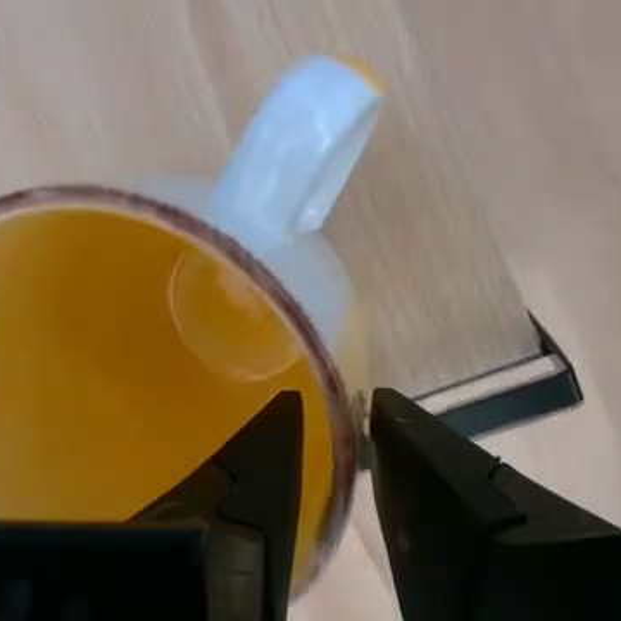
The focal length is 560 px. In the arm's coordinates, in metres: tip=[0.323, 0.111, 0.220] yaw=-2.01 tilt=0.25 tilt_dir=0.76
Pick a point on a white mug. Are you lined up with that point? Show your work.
White mug: pixel (118, 373)
Spot straight below the gripper: (337, 413)
Error right in the image ≈ -0.066 m
Error up in the image ≈ -0.008 m (measured parallel to the ground, though from here the point appears above the landing spot)
Image right, in the arm's axes = (cos(yaw), sin(yaw)) = (cos(-2.01), sin(-2.01)) = (-0.425, -0.905)
Image up, in the arm's axes = (-sin(yaw), cos(yaw)) = (0.905, -0.425)
Move = error right · image right + error up · image up = -0.066 · (-0.425, -0.905) + (-0.008) · (0.905, -0.425) = (0.021, 0.063) m
New position = tip + move = (0.323, 0.111) + (0.021, 0.063) = (0.344, 0.174) m
Distance to move = √(0.021² + 0.063²) = 0.066 m
Lined up (within 0.02 m)? 0.066 ≥ 0.02, so no
